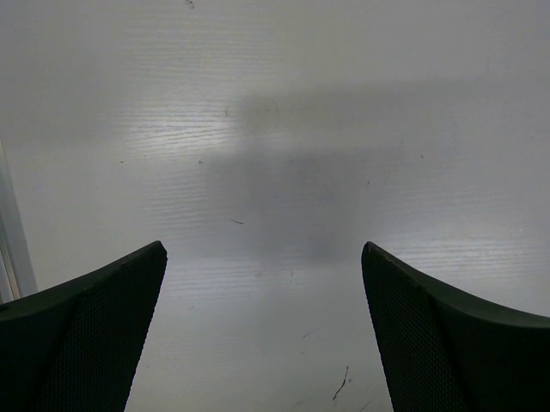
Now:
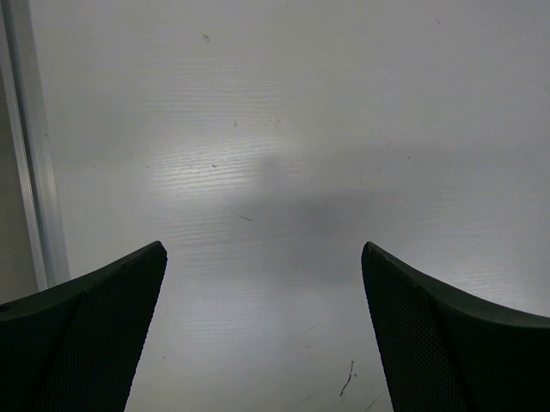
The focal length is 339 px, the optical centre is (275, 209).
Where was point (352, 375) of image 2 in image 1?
[347, 380]
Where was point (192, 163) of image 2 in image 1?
[175, 158]
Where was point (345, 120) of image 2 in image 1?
[355, 112]
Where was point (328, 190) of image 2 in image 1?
[331, 192]
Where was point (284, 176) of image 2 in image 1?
[282, 175]
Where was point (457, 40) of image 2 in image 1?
[491, 19]
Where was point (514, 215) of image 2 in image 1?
[528, 221]
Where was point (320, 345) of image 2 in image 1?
[314, 352]
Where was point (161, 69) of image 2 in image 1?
[134, 42]
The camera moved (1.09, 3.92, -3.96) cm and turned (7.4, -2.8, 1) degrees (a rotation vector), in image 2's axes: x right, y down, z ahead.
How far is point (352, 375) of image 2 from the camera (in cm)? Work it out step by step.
Match in image 1: (347, 380)
Lens distortion: small
Corrected for the turn = (347, 380) rotated by (-7.4, 2.8, -1) degrees = (375, 440)
Disparity in y = 440 - 375 = 65 px
Pixels from centre = 440 - 209 = 231 px
Depth = (focal length × move down - pixels from centre × move ahead) / disparity = (339 × 3.92 - 231 × (-3.96)) / 65 = (1328.88 - (-914.76)) / 65 = 2243.64 / 65 = 34.5 cm
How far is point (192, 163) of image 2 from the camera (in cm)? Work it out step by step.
Match in image 1: (175, 158)
Lens distortion: small
Corrected for the turn = (175, 158) rotated by (-7.4, 2.8, -1) degrees = (193, 204)
Disparity in y = 204 - 163 = 41 px
Pixels from centre = 204 - 209 = -5 px
Depth = (focal length × move down - pixels from centre × move ahead) / disparity = (339 × 3.92 - (-5) × (-3.96)) / 41 = (1328.88 - 19.8) / 41 = 1309.08 / 41 = 31.9 cm
